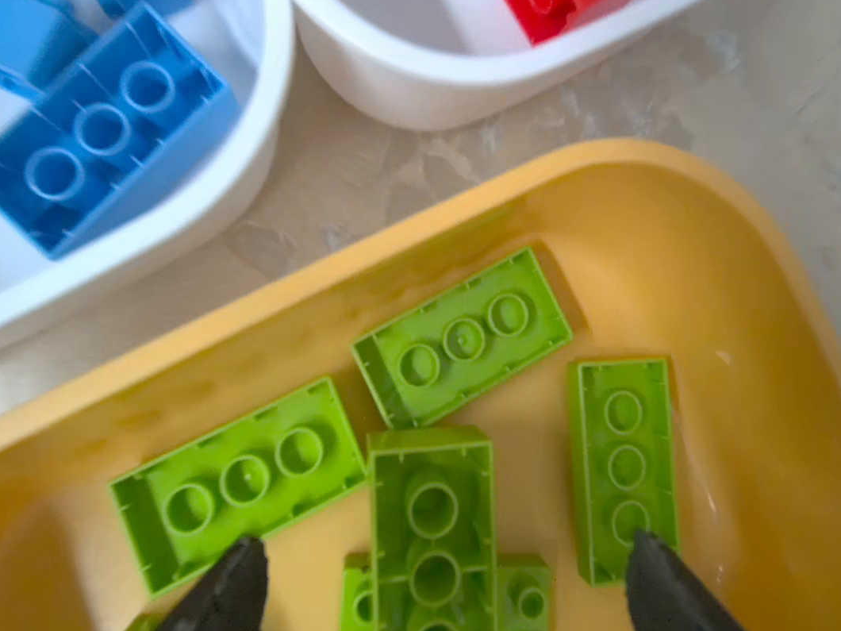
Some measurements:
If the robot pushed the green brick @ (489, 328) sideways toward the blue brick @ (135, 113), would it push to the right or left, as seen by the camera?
left
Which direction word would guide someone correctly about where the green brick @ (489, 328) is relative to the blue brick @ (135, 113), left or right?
right
